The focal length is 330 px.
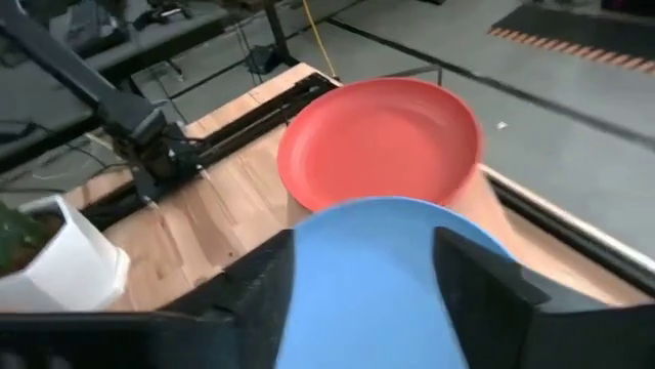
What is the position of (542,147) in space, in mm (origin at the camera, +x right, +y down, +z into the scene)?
(1005, -184, 1580)

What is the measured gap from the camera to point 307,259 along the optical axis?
0.809 feet

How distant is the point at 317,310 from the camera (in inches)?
9.46

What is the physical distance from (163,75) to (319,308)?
340.4 cm

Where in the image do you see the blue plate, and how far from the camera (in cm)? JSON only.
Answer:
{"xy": [368, 277], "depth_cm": 24.7}

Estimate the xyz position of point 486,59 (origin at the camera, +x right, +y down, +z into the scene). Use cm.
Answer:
(100.3, -82.2, 216.0)

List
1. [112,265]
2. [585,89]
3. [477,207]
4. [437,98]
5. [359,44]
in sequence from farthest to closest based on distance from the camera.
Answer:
[359,44], [585,89], [112,265], [437,98], [477,207]

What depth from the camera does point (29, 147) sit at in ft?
2.52

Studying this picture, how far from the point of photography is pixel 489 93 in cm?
192.5

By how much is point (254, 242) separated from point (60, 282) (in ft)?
0.81

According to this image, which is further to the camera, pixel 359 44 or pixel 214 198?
pixel 359 44

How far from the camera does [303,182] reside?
1.100 ft

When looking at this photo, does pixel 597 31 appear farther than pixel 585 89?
Yes

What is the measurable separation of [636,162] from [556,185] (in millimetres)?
358

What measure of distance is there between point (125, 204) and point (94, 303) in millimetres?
199

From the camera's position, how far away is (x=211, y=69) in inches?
115.22

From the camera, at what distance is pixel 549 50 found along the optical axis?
2.08 metres

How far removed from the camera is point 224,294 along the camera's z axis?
2.50 inches
